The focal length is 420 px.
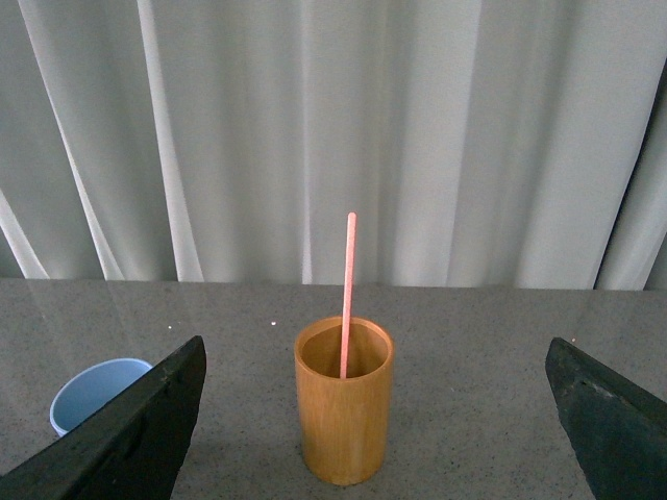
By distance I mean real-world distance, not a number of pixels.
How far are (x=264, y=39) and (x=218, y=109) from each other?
0.104 m

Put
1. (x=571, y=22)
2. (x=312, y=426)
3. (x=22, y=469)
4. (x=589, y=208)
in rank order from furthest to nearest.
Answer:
(x=589, y=208), (x=571, y=22), (x=312, y=426), (x=22, y=469)

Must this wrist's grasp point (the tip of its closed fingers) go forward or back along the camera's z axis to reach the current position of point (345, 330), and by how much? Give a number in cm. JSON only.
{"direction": "forward", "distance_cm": 26.5}

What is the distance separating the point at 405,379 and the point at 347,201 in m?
0.252

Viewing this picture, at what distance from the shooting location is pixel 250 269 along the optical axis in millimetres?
684

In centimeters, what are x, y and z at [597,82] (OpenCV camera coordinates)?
(32.0, -21.0, 49.9)

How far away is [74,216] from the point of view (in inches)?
25.72

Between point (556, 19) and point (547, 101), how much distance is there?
0.304ft

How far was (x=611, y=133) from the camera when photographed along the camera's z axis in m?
0.526

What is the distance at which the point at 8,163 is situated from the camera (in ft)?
1.930

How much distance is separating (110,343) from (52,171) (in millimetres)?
279

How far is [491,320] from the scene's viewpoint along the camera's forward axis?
0.577 m

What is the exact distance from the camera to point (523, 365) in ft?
1.639

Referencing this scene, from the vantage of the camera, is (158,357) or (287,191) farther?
(287,191)

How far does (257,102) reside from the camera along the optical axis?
550 millimetres

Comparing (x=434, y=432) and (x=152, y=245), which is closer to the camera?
(x=434, y=432)

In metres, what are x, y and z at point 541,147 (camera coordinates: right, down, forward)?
(0.278, -0.145, 0.553)

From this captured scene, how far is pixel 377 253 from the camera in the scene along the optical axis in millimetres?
659

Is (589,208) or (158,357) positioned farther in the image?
(589,208)

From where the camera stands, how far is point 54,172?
2.003ft

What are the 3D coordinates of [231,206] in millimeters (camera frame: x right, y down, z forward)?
(-151, -71, 609)

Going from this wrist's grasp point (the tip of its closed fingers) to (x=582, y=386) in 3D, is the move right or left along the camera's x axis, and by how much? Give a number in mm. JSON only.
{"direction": "right", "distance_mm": 44}

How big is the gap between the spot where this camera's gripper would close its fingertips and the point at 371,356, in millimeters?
286

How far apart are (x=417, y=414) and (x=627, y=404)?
0.390 m

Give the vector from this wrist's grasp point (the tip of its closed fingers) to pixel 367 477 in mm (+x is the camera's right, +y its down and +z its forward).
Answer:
(22, 178, 271)

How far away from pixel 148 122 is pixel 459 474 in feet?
1.863

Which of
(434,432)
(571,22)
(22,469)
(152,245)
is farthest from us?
(152,245)
